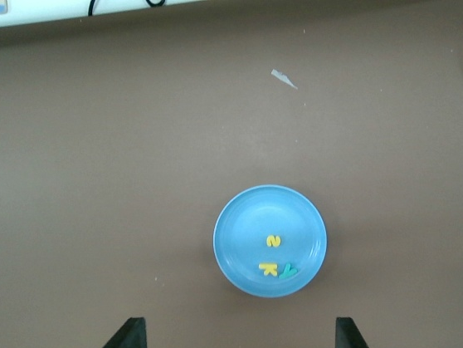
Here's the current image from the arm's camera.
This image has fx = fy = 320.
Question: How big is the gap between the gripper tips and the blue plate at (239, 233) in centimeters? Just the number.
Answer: 41.4

